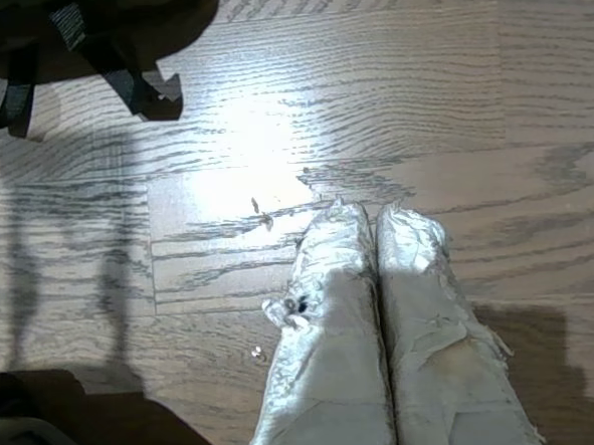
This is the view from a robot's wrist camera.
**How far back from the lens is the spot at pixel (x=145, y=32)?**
roughly 61.3 cm

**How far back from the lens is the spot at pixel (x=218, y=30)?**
roughly 60.8 cm

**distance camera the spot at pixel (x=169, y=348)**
roughly 60.2 cm

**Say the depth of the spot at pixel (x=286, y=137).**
roughly 59.8 cm

